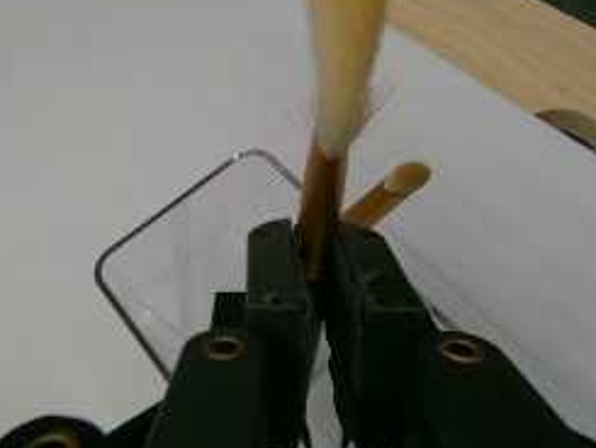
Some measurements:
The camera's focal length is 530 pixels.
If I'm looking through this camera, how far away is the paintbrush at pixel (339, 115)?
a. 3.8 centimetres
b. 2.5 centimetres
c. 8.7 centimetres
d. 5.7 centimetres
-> c
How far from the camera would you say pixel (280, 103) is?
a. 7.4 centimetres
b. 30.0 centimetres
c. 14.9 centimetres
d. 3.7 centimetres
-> b
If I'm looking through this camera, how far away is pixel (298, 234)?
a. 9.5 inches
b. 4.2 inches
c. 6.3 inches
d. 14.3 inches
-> b
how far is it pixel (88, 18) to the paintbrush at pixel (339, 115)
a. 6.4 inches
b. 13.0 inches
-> b
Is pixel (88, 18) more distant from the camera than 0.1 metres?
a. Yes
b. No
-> a
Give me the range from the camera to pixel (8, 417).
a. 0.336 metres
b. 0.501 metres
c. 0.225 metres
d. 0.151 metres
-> c
